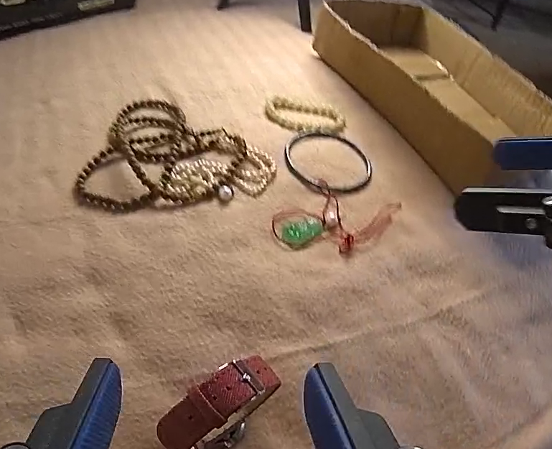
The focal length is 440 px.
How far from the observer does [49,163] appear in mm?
306

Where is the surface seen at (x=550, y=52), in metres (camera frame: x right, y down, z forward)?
(1.374, -0.854, 1.752)

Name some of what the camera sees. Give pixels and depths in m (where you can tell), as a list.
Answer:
- red watch strap [217, 404]: 0.170 m
- pale bracelet [305, 113]
- green pendant [296, 231]: 0.302 m
- dark bangle [326, 162]

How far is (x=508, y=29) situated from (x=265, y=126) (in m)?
2.014

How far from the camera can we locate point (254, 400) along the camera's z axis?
0.610 ft

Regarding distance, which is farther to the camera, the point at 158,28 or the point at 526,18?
the point at 526,18

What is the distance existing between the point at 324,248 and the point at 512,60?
5.464 ft

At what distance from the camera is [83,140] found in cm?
32.9

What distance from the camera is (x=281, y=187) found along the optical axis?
1.072ft

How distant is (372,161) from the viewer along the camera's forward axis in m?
0.366

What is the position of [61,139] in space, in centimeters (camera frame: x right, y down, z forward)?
(-17.2, -7.3, 32.6)

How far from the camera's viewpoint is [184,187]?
1.009 feet

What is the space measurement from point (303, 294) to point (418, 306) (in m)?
0.079

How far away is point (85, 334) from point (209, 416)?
103mm

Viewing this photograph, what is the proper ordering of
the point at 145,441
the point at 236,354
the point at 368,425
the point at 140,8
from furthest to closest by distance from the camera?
the point at 140,8 > the point at 236,354 > the point at 145,441 > the point at 368,425

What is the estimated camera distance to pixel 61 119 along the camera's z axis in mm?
342

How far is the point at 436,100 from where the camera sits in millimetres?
331

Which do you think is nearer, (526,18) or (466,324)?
(466,324)
